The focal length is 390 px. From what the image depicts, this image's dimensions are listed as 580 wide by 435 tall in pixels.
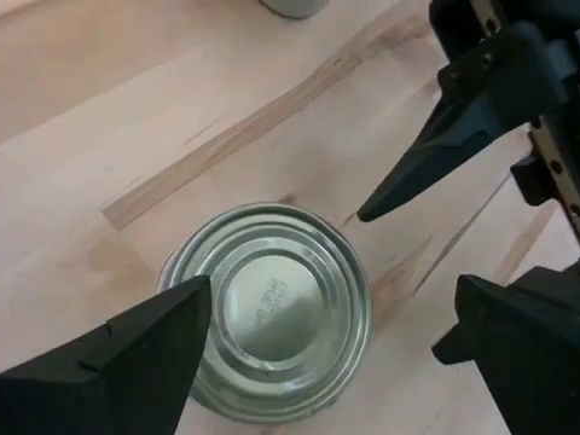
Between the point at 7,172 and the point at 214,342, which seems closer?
the point at 214,342

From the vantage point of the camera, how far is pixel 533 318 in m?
0.076

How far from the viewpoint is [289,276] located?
14.7 cm

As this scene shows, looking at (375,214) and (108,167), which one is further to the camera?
(108,167)

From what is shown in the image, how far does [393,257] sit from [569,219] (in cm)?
8.5

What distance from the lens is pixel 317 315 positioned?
147mm

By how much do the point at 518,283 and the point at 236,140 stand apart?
15.0cm

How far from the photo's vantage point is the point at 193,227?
181 mm

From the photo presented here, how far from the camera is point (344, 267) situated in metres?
0.155

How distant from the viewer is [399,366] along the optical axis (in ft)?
0.666

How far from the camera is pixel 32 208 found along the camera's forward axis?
159 millimetres

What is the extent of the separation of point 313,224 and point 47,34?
5.79 inches

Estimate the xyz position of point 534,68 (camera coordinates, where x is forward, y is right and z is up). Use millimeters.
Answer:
(121, 78, 47)

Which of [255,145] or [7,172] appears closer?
[7,172]

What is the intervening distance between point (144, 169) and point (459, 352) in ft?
0.507

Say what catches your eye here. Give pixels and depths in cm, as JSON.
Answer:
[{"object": "short round tin can", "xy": [265, 311], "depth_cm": 14.1}]

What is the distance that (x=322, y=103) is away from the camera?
224mm

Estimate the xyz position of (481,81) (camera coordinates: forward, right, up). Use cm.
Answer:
(14.1, 7.0, 5.0)
